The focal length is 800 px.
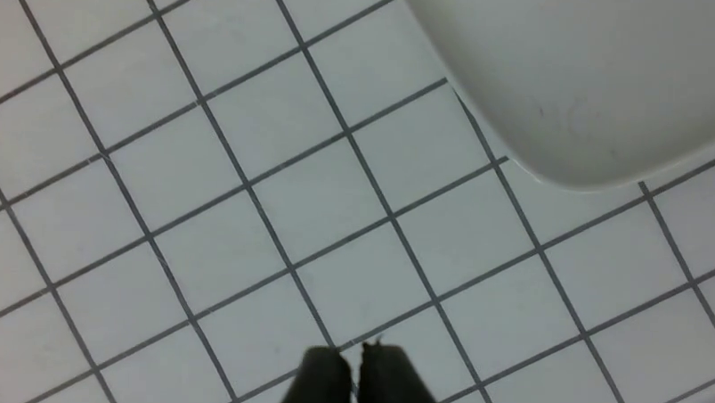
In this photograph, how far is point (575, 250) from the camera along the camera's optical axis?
1.080ft

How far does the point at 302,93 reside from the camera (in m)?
0.329

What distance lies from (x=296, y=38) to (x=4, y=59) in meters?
0.122

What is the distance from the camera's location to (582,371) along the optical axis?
0.332 meters

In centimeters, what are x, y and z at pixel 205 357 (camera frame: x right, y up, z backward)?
(-6.4, -6.6, -33.6)

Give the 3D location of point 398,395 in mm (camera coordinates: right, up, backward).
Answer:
(5, -23, -97)

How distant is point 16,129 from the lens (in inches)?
13.13

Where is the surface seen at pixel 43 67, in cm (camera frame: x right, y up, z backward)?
(-13.0, 5.6, -33.2)

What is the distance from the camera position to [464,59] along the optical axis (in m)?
0.317

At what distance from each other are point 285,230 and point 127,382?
93 mm

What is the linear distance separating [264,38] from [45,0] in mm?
92

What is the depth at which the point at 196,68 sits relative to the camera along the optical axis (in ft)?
1.080

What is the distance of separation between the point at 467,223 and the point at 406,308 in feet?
0.141

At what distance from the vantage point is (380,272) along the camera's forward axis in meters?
0.332

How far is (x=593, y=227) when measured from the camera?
0.329 meters

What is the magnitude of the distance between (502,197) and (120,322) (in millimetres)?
167

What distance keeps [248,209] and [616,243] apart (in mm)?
150

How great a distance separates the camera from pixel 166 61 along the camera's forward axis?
33.0 cm
